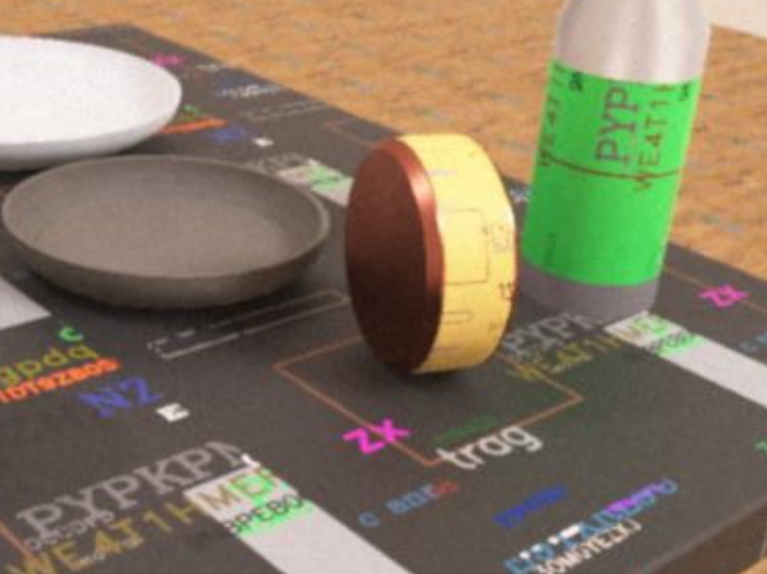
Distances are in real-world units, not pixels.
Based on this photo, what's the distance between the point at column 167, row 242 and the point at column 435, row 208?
~6.4 in
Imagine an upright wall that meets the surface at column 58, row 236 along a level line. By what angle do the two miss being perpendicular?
~0°
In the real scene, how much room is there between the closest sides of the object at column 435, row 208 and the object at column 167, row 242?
~0.8 in
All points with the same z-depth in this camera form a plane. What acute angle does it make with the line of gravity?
~24°
